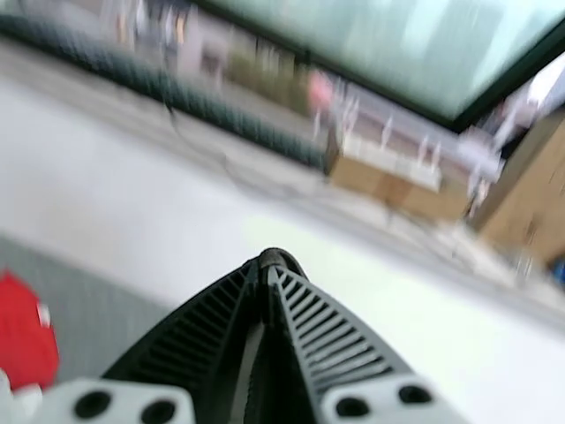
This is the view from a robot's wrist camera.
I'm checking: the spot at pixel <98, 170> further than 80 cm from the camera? no
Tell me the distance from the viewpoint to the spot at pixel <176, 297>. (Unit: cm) 59.5
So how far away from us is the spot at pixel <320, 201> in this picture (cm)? 52.1
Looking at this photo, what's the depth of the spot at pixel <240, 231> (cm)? 54.5
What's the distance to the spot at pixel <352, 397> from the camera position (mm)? 75
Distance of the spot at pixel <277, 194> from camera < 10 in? no
